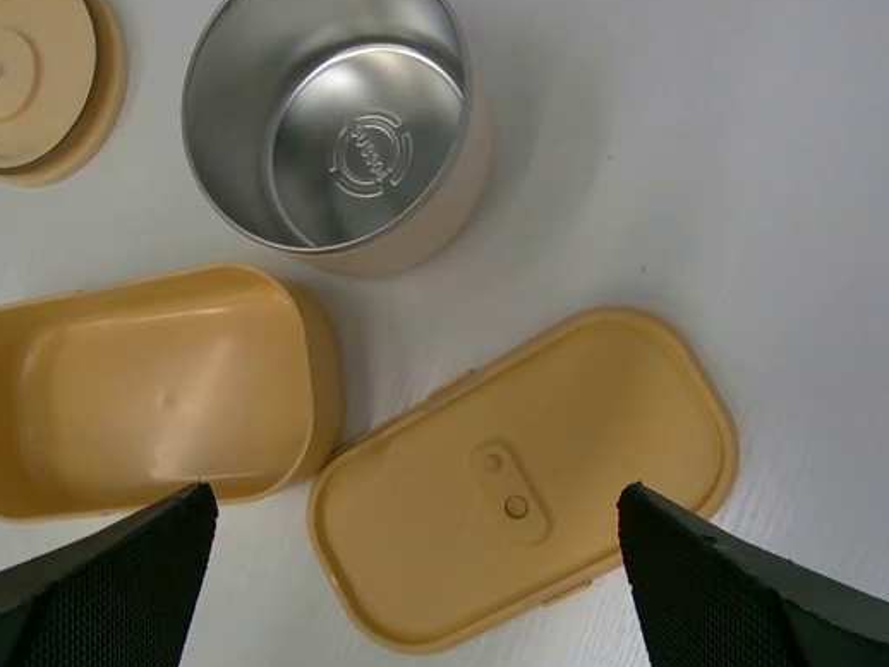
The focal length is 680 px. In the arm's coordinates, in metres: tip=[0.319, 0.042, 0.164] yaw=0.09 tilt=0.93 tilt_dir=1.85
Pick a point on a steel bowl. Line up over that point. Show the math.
Steel bowl: pixel (335, 126)
Spot straight below the gripper: (494, 463)
Offset right in the image ~ -0.073 m
Offset up in the image ~ 0.152 m
Image right, in the arm's axes = (cos(yaw), sin(yaw)) = (cos(0.09), sin(0.09)) = (0.996, 0.090)
Image up, in the arm's axes = (-sin(yaw), cos(yaw)) = (-0.090, 0.996)
Move = offset right * image right + offset up * image up = -0.073 * (0.996, 0.090) + 0.152 * (-0.090, 0.996) = (-0.086, 0.145) m
Goal = tip + move = (0.319, 0.042) + (-0.086, 0.145) = (0.233, 0.187) m
Distance to move = sqrt((-0.086)**2 + 0.145**2) = 0.169 m
Lined up before moving (within 0.02 m)? 0.169 >= 0.02, so no
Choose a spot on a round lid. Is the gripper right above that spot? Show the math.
Round lid: pixel (14, 48)
Spot straight below the gripper: (494, 463)
Offset right in the image ~ -0.250 m
Offset up in the image ~ 0.209 m
Image right, in the arm's axes = (cos(yaw), sin(yaw)) = (cos(0.09), sin(0.09)) = (0.996, 0.090)
Image up, in the arm's axes = (-sin(yaw), cos(yaw)) = (-0.090, 0.996)
Move = offset right * image right + offset up * image up = -0.250 * (0.996, 0.090) + 0.209 * (-0.090, 0.996) = (-0.268, 0.186) m
Goal = tip + move = (0.319, 0.042) + (-0.268, 0.186) = (0.051, 0.228) m
Distance to move = sqrt((-0.268)**2 + 0.186**2) = 0.326 m
Lined up (within 0.02 m)? 0.326 >= 0.02, so no
